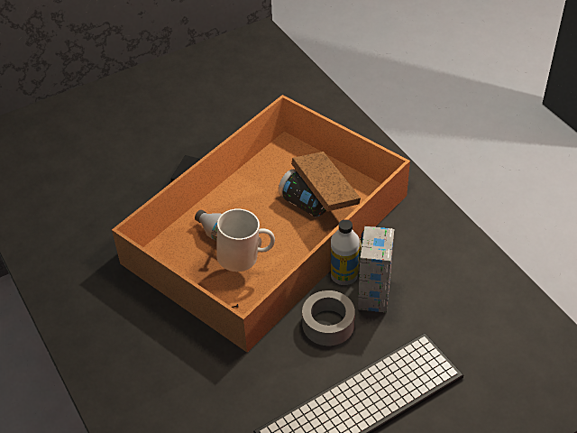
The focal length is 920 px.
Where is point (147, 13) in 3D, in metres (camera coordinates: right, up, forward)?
(-0.396, 0.571, 2.578)

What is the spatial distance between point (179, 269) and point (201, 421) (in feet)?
1.34

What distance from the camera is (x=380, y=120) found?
3392 mm

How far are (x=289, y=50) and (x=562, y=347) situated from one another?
3.987ft

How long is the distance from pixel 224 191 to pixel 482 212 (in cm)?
110.8

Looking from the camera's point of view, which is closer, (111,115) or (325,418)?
(325,418)

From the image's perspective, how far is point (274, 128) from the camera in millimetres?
2412

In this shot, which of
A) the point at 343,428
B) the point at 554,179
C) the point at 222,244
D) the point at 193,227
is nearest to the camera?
the point at 343,428

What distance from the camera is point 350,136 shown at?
228.4 cm

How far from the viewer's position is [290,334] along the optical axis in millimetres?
2012

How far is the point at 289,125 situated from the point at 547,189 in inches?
44.65

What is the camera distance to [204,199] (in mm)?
2293

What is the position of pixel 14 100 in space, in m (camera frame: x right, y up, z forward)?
(-0.756, 0.320, 2.535)

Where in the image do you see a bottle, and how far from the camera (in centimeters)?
(344, 254), 202.2 centimeters

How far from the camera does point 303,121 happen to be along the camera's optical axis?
2375 millimetres

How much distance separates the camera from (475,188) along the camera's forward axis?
3.14m

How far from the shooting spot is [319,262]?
2.06 metres

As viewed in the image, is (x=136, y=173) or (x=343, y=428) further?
(x=136, y=173)
